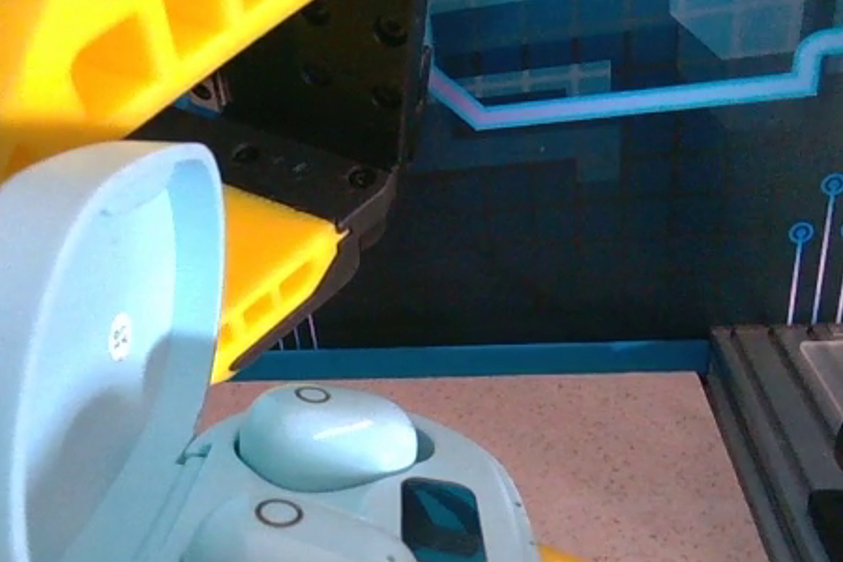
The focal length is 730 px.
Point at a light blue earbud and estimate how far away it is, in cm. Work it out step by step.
Pixel: (308, 435)
Endpoints: (238, 438), (416, 438)
Size in pixels = 416 - 238 = 178 px
Actual size: about 2.0 cm
Distance = focal length * actual size / size in pixels = 730 * 2.0 / 178 = 8.2 cm
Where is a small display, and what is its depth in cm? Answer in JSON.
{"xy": [441, 514], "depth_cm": 7.3}
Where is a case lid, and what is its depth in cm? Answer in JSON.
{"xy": [66, 358], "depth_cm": 6.5}
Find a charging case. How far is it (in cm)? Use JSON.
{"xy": [60, 480], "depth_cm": 6.5}
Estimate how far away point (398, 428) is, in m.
0.083
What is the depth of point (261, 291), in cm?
14.0
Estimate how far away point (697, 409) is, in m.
0.545
